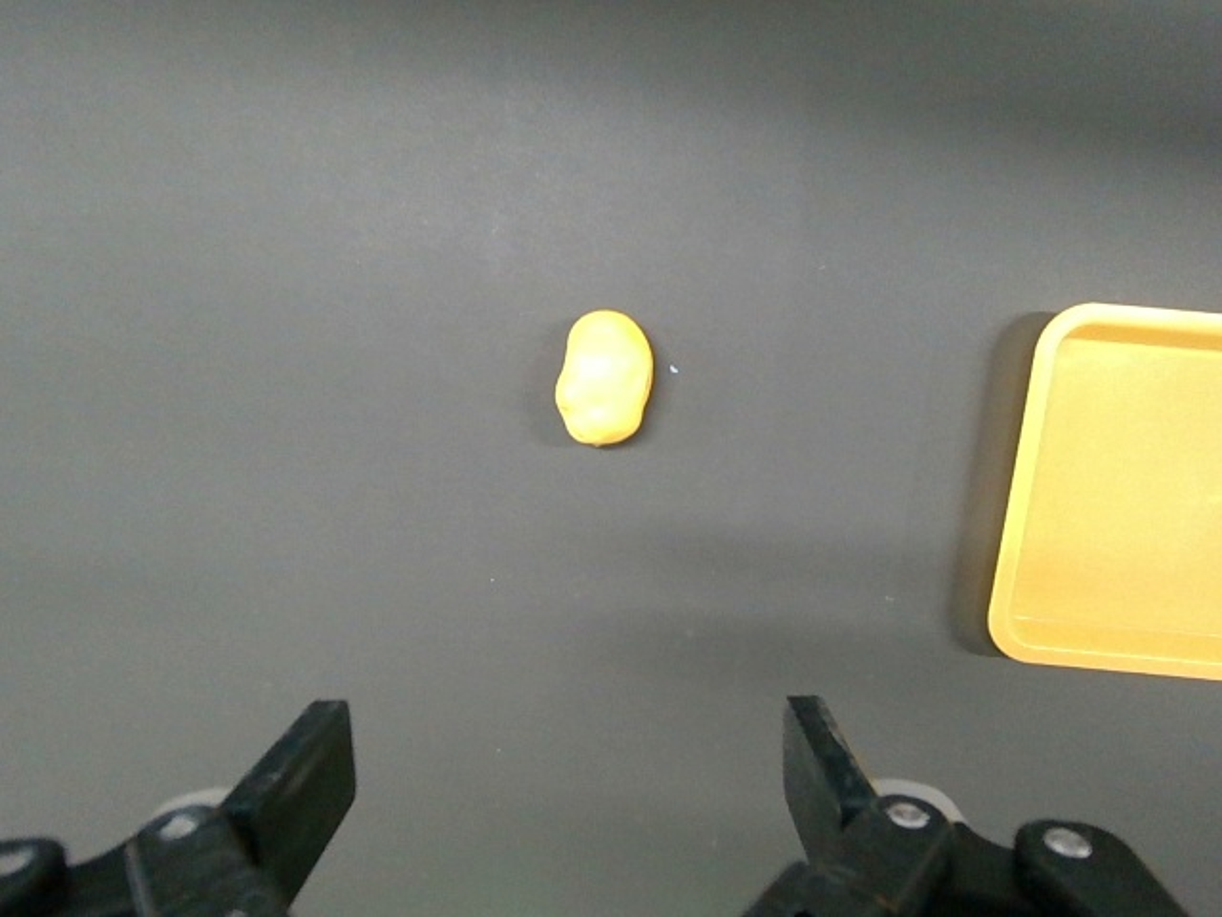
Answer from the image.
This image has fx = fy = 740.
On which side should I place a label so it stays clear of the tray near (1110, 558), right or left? left
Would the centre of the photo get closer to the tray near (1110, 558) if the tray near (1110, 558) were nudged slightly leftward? yes
